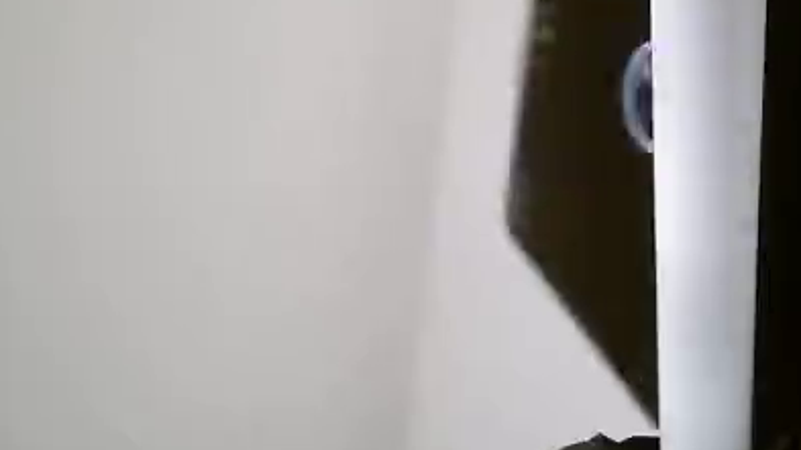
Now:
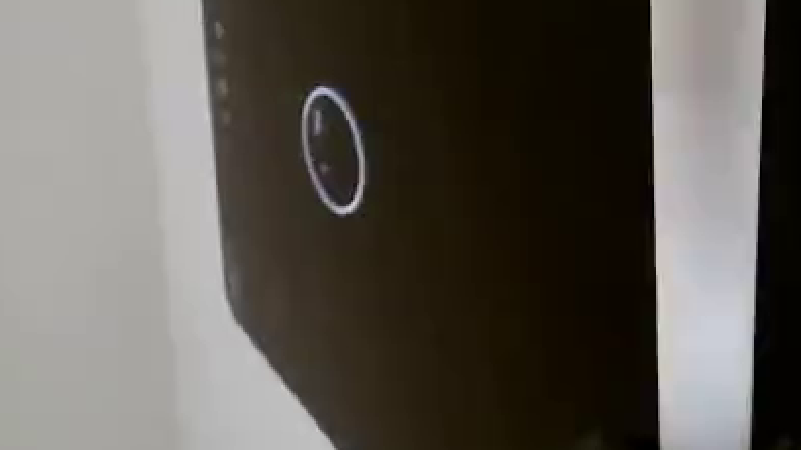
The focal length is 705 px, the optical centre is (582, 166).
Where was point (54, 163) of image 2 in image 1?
[361, 64]
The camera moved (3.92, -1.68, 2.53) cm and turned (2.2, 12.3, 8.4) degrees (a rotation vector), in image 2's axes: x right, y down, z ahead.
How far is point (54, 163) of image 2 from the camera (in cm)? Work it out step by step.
Match in image 1: (361, 64)
Lens distortion: small
With the camera's turn undone = (361, 64) rotated by (-2.2, -12.3, -8.4) degrees = (169, 131)
Shift in x = 169 − 54 = 115 px
Pixels from centre = 169 − 582 = -413 px
Depth = (focal length × move right − pixels from centre × move ahead) / shift = (705 × 3.92 − (-413) × 2.53) / 115 = (2763.6 − (-1044.89)) / 115 = 3808.49 / 115 = 33.1 cm
